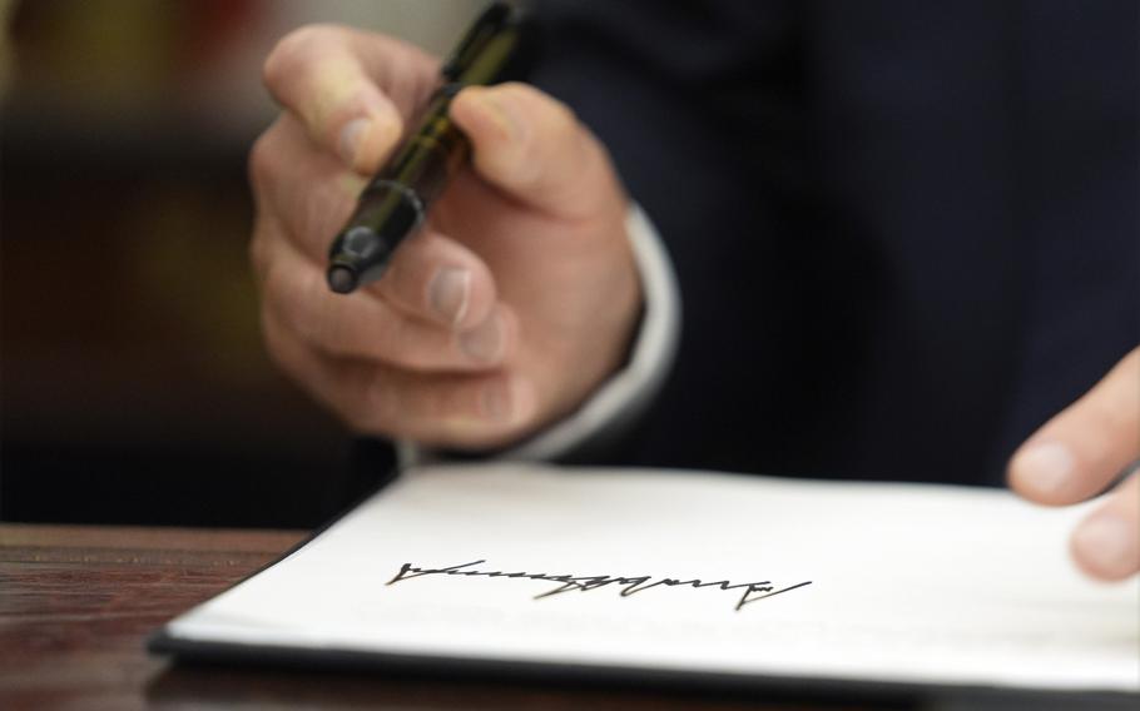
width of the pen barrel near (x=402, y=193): 15 millimeters
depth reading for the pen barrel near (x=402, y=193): 490 millimeters
